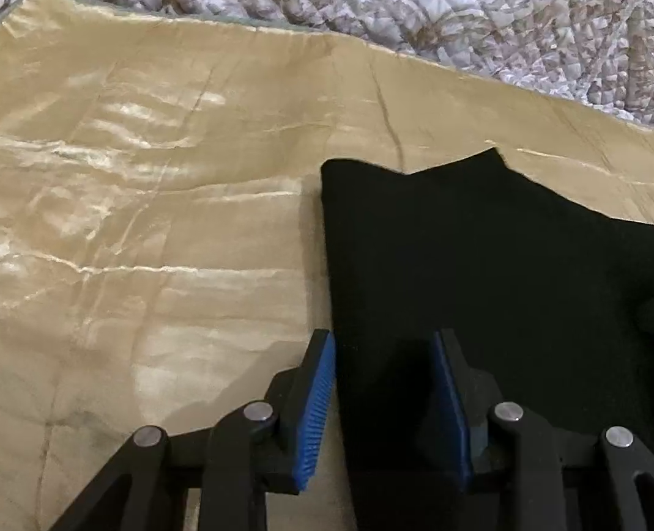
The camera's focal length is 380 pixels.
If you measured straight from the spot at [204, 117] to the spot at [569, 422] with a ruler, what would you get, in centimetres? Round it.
approximately 27 centimetres
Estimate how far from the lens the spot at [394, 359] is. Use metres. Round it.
approximately 0.13 metres
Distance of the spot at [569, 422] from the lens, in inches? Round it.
approximately 5 inches
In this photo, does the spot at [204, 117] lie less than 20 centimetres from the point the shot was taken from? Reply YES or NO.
NO
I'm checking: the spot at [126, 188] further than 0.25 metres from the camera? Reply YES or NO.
NO
